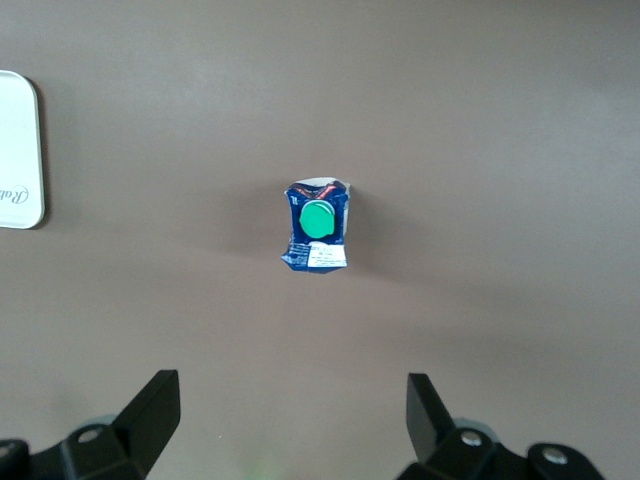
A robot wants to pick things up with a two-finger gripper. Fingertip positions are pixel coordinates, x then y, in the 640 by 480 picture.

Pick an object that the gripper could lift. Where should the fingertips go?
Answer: [[281, 229], [355, 230]]

